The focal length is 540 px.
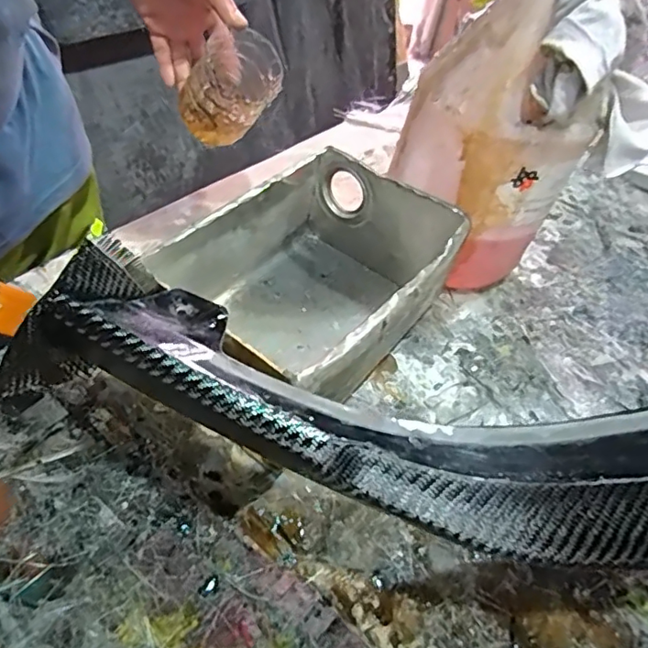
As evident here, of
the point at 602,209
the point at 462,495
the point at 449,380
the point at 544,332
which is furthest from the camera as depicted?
the point at 602,209

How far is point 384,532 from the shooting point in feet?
1.204

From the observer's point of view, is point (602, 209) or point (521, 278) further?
point (602, 209)

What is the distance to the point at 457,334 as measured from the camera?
526mm

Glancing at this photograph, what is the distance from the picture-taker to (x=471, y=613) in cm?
34.0

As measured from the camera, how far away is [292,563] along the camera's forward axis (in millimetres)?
346

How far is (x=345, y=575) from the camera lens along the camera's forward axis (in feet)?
1.132

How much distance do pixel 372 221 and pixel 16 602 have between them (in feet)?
1.319

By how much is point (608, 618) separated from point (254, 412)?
26.3cm

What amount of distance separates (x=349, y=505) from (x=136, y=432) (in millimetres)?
162

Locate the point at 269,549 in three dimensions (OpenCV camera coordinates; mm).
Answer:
(-37, 145, 348)

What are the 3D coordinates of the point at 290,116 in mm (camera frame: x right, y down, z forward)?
(-112, -637, 1633)

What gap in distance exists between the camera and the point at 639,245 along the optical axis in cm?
67.0

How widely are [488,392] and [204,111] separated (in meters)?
0.361

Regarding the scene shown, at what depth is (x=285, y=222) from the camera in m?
0.534

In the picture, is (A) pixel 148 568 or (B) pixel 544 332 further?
(B) pixel 544 332

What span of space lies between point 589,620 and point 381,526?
13.2cm

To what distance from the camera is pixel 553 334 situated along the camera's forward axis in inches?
21.48

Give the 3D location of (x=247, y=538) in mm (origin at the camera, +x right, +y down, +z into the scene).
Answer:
(-51, 139, 349)

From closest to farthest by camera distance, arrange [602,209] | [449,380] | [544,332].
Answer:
[449,380] < [544,332] < [602,209]

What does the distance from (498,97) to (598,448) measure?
27.3 centimetres

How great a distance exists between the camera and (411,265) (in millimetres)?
510
